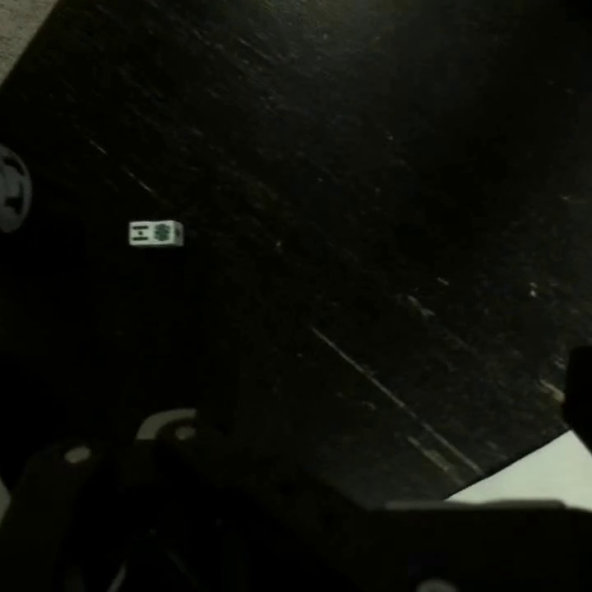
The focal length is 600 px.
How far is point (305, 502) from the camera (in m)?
0.089
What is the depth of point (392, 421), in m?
0.365
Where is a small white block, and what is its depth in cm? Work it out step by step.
Location: (156, 233)
Edge pixels: (127, 234), (183, 233)
Apparent size = √((183 - 127)² + (234 - 233)²) = 56 px
True size ≈ 3.8 cm
Depth = focal length × true size / apparent size = 600 × 3.8 / 56 = 40.7 cm
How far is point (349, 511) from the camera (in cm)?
8.9
